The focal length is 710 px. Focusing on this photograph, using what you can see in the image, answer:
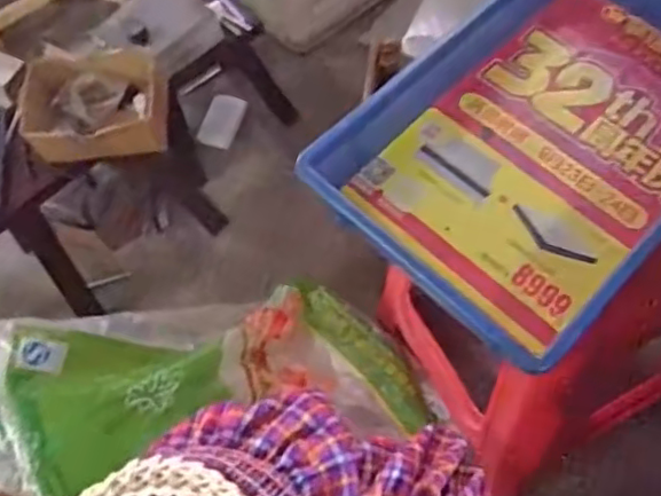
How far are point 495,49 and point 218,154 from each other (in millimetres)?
595

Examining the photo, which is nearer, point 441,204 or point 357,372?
point 441,204

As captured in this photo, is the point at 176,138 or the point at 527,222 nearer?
the point at 527,222

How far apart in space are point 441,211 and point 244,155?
0.600 meters

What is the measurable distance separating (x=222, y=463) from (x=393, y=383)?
730 mm

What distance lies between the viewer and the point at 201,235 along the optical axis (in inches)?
47.80

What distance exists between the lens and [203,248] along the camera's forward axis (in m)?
1.215

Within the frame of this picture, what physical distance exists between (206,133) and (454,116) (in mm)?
673

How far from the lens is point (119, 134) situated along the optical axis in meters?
0.938

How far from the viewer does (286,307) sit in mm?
991

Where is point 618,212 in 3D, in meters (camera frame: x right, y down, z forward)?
(0.274, -0.034, 0.645)

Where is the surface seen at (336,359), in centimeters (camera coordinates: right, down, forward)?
(1.2, 16.0, 102.3)

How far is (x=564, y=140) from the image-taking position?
26.93 inches

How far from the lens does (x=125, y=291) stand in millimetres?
1189

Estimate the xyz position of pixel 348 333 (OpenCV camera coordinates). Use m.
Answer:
(0.031, 0.127, 1.052)

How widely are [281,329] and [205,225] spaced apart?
0.314 meters

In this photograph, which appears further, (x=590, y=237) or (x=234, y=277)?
(x=234, y=277)

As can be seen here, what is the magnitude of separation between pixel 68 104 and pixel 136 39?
0.489 feet

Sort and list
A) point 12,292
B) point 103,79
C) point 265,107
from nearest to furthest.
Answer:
point 103,79 < point 12,292 < point 265,107

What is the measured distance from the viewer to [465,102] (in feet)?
2.345

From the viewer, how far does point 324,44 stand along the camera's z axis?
1360 mm

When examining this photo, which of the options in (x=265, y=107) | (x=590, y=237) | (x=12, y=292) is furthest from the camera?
(x=265, y=107)

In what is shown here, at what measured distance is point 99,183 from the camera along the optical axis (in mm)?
1167
